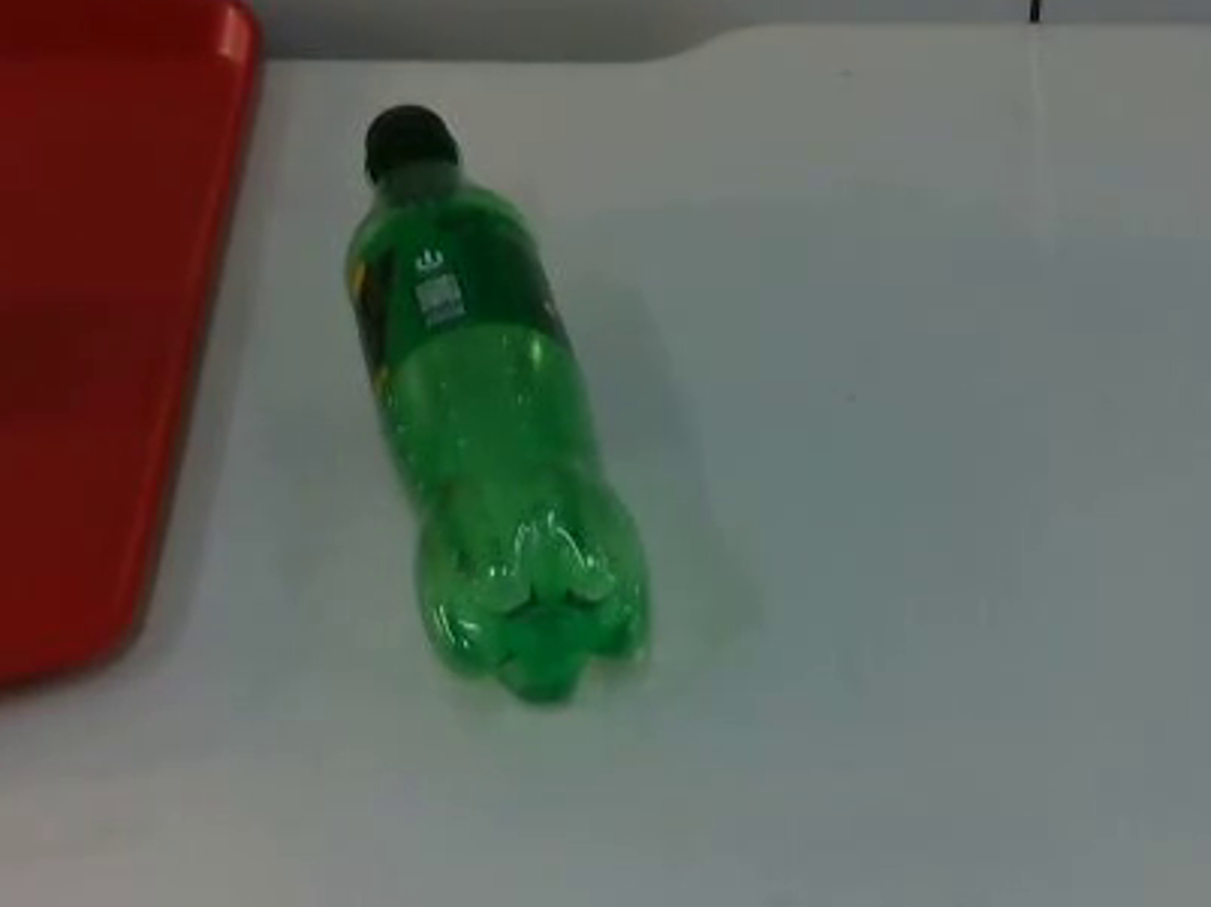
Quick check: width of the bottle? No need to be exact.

6 cm

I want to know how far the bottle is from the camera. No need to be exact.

48 cm

